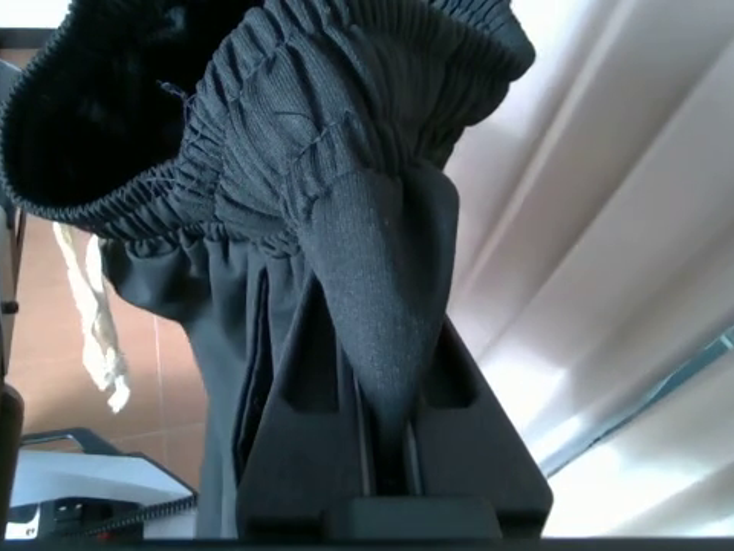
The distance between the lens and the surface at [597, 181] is 896 mm.
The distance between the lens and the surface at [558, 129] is 926 mm.
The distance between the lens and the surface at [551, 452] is 1026 mm.
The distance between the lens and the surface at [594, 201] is 917 mm.
